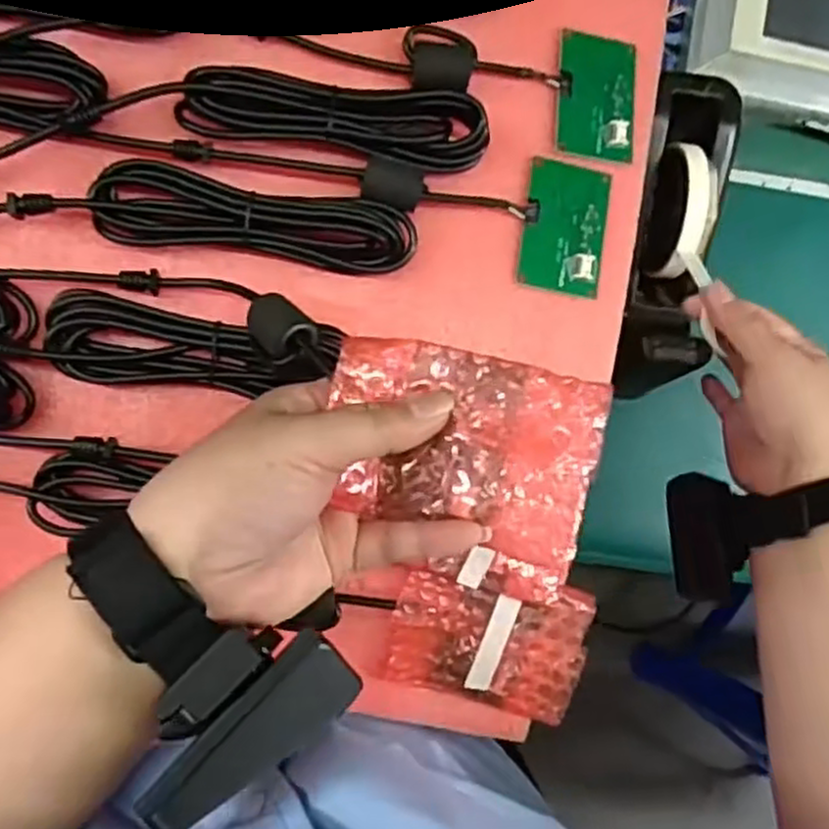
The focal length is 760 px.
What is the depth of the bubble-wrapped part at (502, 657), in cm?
38.0
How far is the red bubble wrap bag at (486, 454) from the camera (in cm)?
28.3
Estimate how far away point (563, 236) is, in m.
0.394
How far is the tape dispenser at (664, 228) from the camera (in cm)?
49.8
